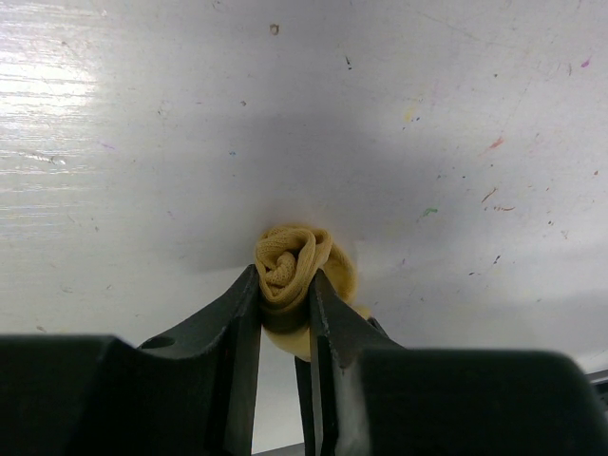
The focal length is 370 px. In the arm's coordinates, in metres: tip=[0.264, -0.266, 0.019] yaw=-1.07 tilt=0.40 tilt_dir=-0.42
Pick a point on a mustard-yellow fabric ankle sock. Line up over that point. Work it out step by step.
Mustard-yellow fabric ankle sock: at (292, 252)
Where the gripper would land: (279, 254)
Offset right in the image ≈ 0.003 m
Offset up in the image ≈ 0.009 m
Image right, in the arm's axes = (cos(yaw), sin(yaw)) = (cos(-1.07), sin(-1.07)) = (0.480, -0.877)
Image up, in the arm's axes = (-sin(yaw), cos(yaw)) = (0.877, 0.480)
Move = offset right × image right + offset up × image up = 0.003 × (0.480, -0.877) + 0.009 × (0.877, 0.480) = (0.009, 0.002) m
Goal = tip + move = (0.264, -0.266) + (0.009, 0.002) = (0.273, -0.264) m
Length of the move = √(0.009² + 0.002²) = 0.009 m
Lined up before moving (within 0.02 m)? 0.009 < 0.02, so yes
